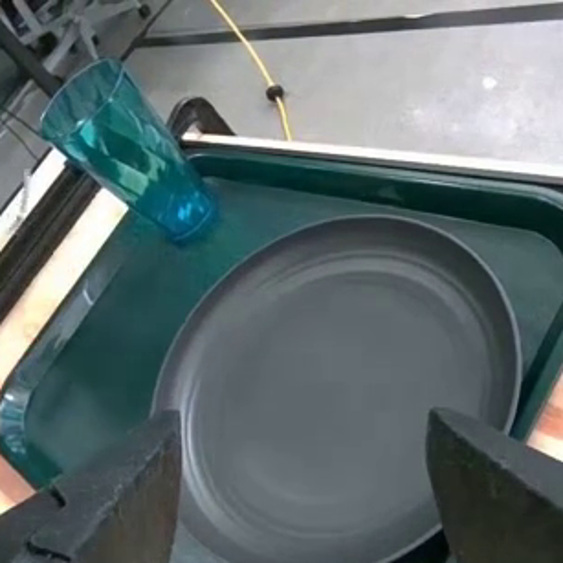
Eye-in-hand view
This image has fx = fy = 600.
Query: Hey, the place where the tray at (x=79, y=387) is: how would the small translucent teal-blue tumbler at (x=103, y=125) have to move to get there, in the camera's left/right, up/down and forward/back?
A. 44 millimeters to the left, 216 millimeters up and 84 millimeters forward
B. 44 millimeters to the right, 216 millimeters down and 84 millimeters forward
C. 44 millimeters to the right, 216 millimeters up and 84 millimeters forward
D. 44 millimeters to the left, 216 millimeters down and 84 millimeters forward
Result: D
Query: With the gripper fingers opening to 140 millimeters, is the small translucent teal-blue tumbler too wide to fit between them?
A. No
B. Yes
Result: A
